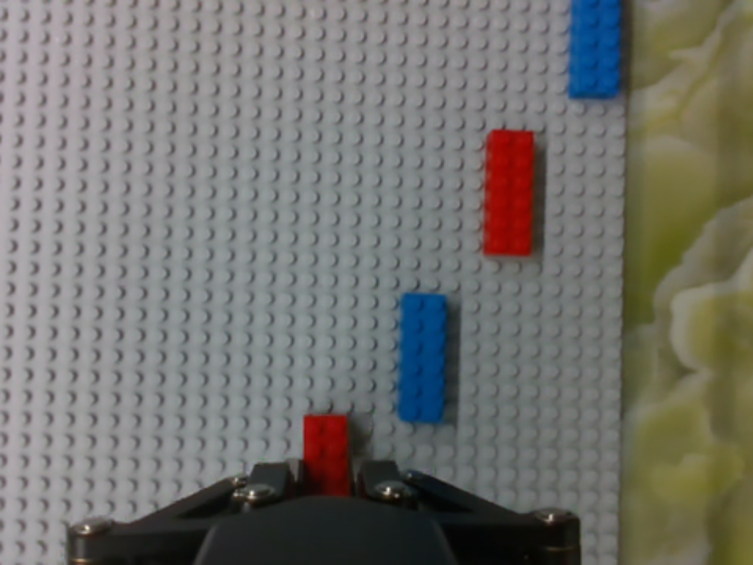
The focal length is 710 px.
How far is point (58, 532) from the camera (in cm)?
25.9
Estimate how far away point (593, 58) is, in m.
0.268
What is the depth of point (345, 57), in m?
0.273
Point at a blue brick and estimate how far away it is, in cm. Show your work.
Pixel: (424, 357)
Endpoints: (421, 421), (425, 294)
Span in the image = sqrt((425 - 421)^2 + (421 - 294)^2) = 127 px
True span: about 4.7 cm
Depth = focal length * true span / span in the image = 710 * 4.7 / 127 = 26.3 cm
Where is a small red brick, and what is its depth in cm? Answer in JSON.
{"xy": [327, 452], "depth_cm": 24.6}
